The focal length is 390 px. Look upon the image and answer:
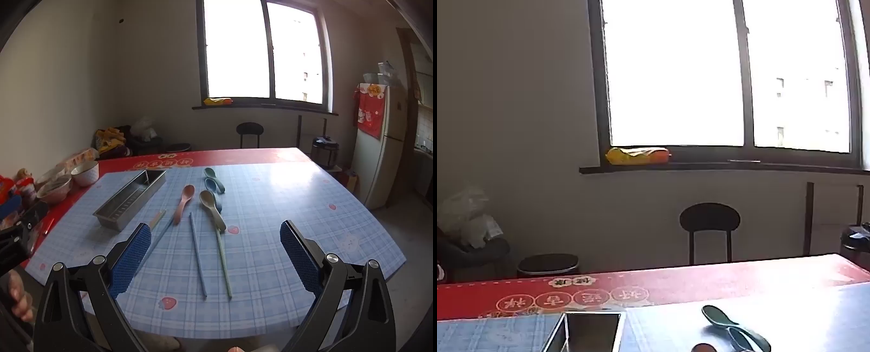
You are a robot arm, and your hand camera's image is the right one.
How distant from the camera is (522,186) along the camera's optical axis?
4.881 feet

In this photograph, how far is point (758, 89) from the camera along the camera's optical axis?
1.868 meters

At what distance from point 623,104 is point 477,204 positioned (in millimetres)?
767

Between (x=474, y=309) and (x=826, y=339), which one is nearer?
(x=826, y=339)

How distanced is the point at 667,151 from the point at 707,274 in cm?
83.1

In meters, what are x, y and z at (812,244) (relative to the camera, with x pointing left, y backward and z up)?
(-0.786, -1.796, -0.286)

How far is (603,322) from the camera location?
53.8cm

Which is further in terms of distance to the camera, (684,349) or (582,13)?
(582,13)

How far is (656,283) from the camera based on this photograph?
2.583 ft

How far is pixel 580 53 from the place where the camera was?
1.547 meters

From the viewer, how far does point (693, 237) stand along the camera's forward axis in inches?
62.86

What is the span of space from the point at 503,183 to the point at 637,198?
53.7 centimetres

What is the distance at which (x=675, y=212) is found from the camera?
1.628m

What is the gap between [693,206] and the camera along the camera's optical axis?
5.328 ft

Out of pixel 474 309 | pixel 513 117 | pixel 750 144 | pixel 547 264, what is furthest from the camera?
pixel 750 144

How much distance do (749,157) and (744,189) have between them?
0.205 metres

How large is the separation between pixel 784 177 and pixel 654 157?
0.616 meters

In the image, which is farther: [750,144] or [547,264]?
[750,144]

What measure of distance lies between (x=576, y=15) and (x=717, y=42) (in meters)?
0.663

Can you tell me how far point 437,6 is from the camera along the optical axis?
139.5 centimetres

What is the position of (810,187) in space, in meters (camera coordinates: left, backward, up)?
(-0.751, -1.779, -0.016)

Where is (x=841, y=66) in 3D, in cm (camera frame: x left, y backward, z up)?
(-106.3, -199.1, 67.3)

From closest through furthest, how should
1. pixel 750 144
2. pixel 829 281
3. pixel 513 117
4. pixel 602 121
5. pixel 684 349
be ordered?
1. pixel 684 349
2. pixel 829 281
3. pixel 513 117
4. pixel 602 121
5. pixel 750 144
